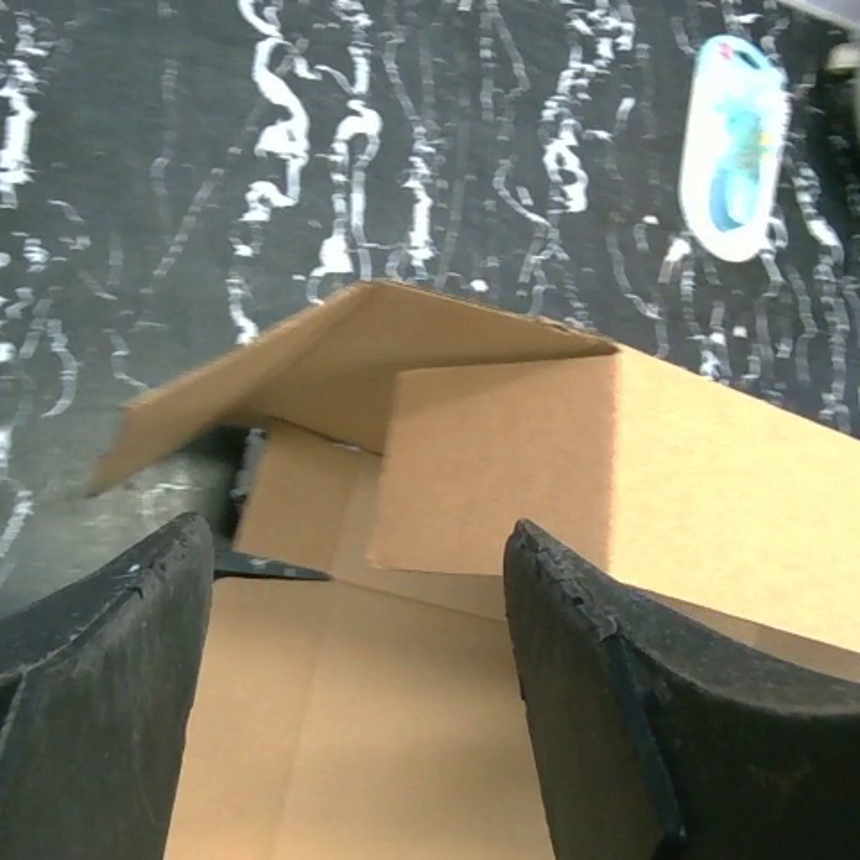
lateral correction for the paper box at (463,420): Right
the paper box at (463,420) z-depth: 203 millimetres
